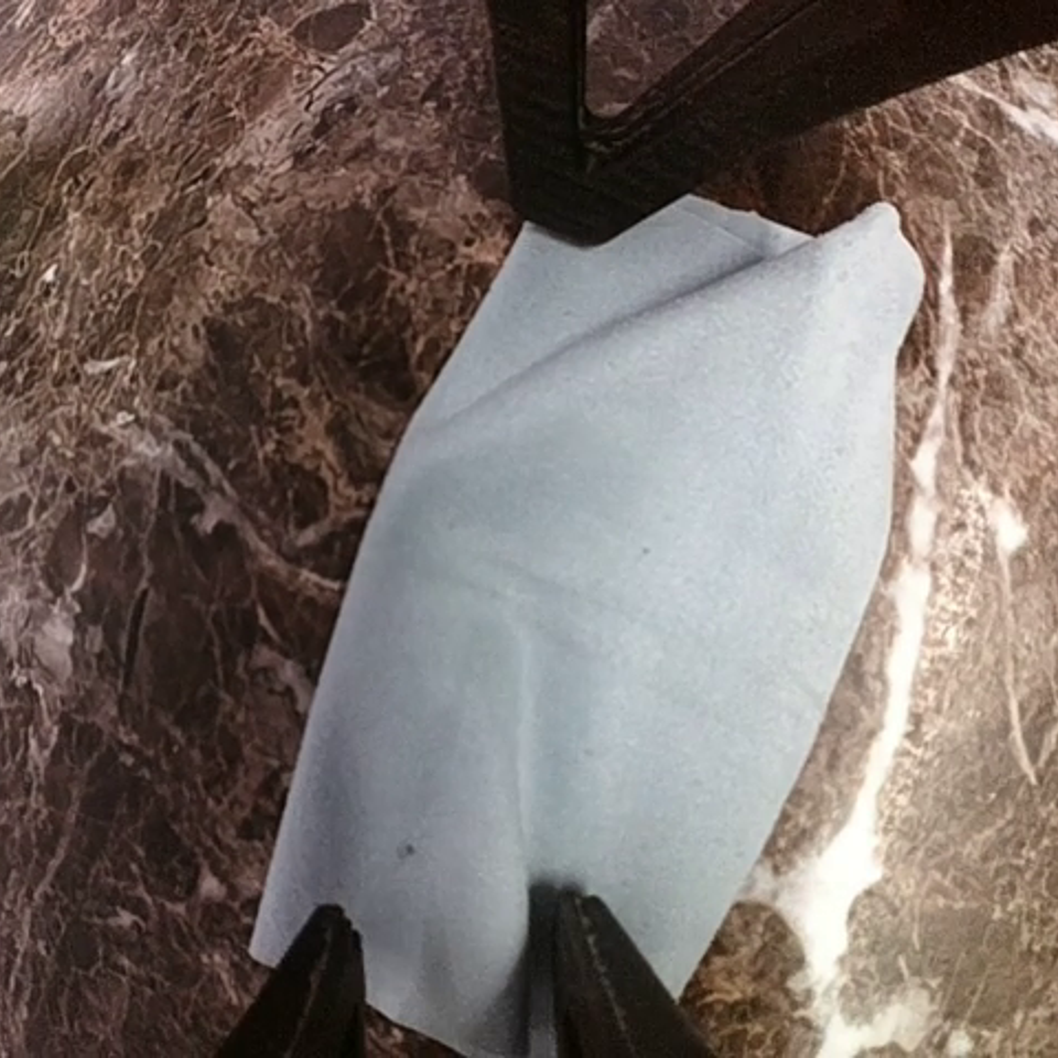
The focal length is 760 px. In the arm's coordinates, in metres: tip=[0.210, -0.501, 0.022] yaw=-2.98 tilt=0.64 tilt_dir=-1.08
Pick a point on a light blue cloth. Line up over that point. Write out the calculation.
Light blue cloth: pixel (616, 574)
Where the gripper would land: (467, 922)
Error right in the picture ≈ 0.022 m
Error up in the picture ≈ 0.049 m
Picture right, in the arm's axes = (cos(yaw), sin(yaw)) = (cos(-2.98), sin(-2.98)) = (-0.987, -0.161)
Picture up, in the arm's axes = (-sin(yaw), cos(yaw)) = (0.161, -0.987)
Move = error right · picture right + error up · picture up = 0.022 · (-0.987, -0.161) + 0.049 · (0.161, -0.987) = (-0.014, -0.052) m
Goal = tip + move = (0.210, -0.501) + (-0.014, -0.052) = (0.196, -0.553) m
Length of the move = √((-0.014)² + (-0.052)²) = 0.054 m
Lined up already (within 0.02 m)? 0.054 ≥ 0.02, so no
